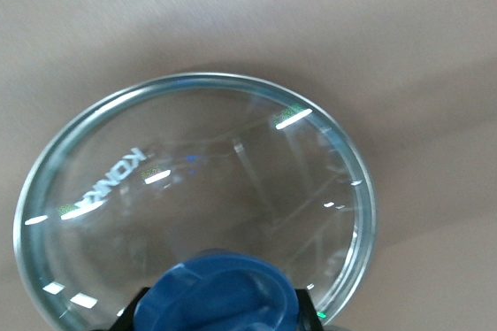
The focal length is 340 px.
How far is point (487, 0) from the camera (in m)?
0.146
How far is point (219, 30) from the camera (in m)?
0.142
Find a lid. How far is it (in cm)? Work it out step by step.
Location: (185, 165)
Edges: (16, 212), (371, 189)
Apparent span = sqrt((371 - 16)**2 + (212 - 189)**2) = 356 px
Real span ~ 17.5 cm
Depth = focal length * real span / apparent span = 340 * 17.5 / 356 = 16.7 cm
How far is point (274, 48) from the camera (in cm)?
14.6
